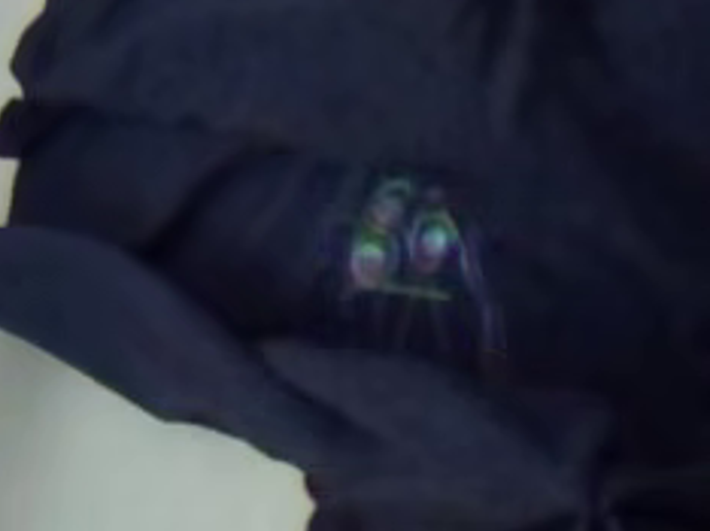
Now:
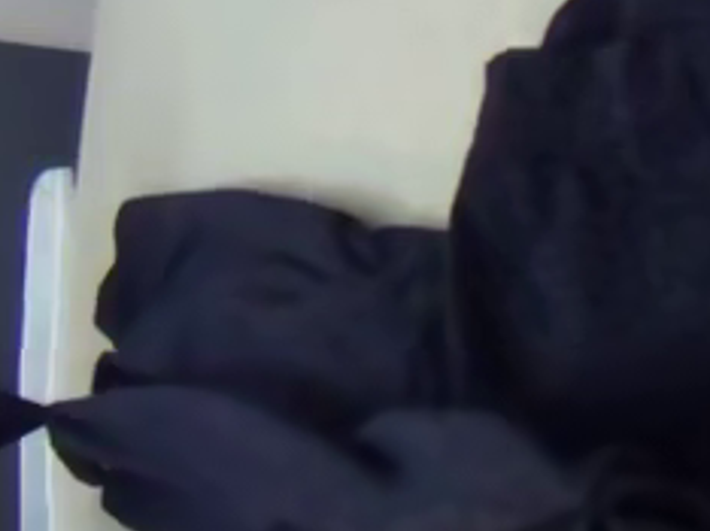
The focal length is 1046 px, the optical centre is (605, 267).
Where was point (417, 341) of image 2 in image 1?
out of view
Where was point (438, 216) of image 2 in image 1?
out of view
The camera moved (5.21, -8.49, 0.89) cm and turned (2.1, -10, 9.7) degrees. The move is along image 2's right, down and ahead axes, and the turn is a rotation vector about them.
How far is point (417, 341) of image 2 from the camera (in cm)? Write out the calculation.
In image 1: out of view, so can't triangulate
Depth by eye ~ 28.4 cm
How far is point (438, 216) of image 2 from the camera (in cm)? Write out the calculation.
In image 1: out of view, so can't triangulate
Depth by eye ~ 32.9 cm
